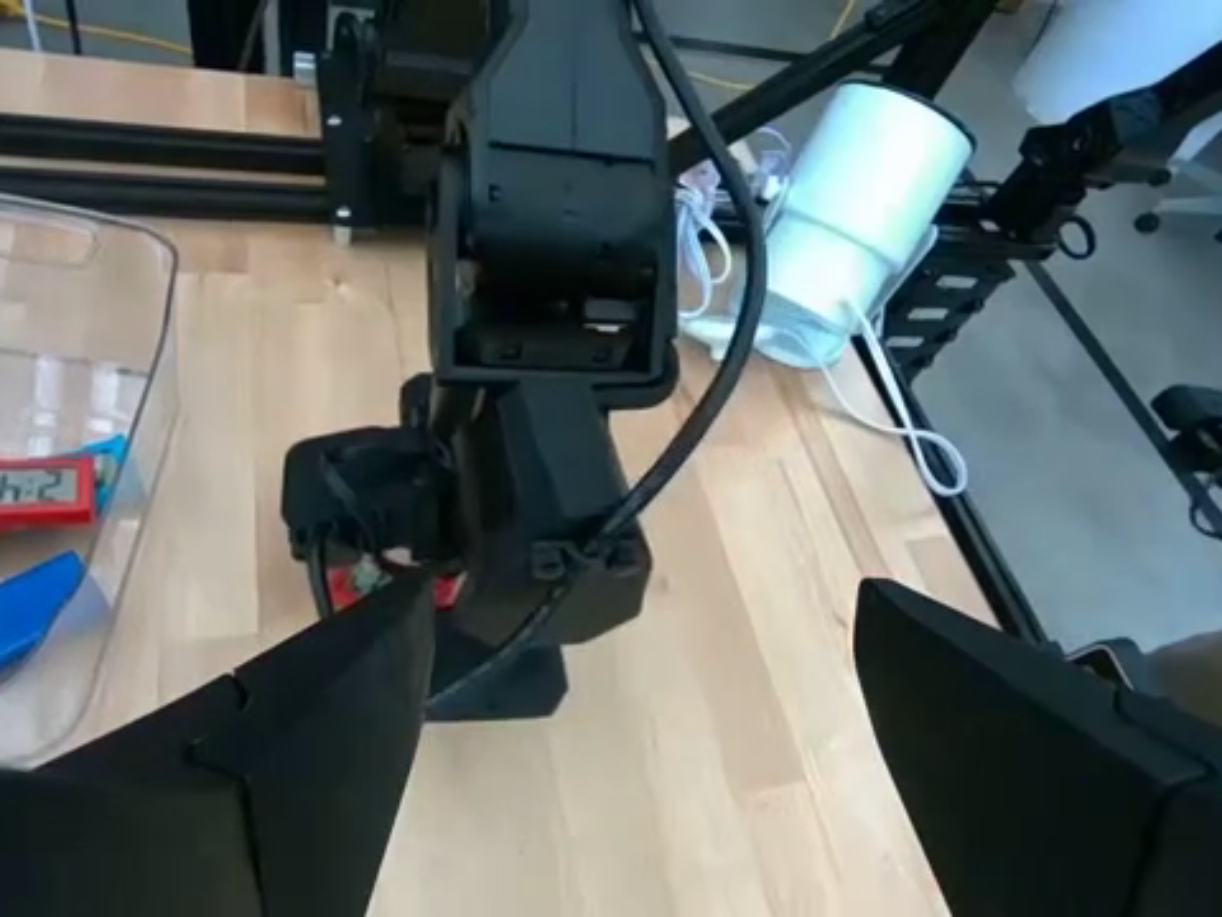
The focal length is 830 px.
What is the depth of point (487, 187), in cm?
25.0
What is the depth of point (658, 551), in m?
0.520
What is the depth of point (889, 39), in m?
0.579
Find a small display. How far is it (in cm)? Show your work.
Position in the image: (6, 492)
Edge pixels: (19, 459), (19, 526)
Size in pixels = 526 - 459 = 67 px
Real size ≈ 3.5 cm
Distance = focal length · real size / size in pixels = 830 · 3.5 / 67 = 43.4 cm
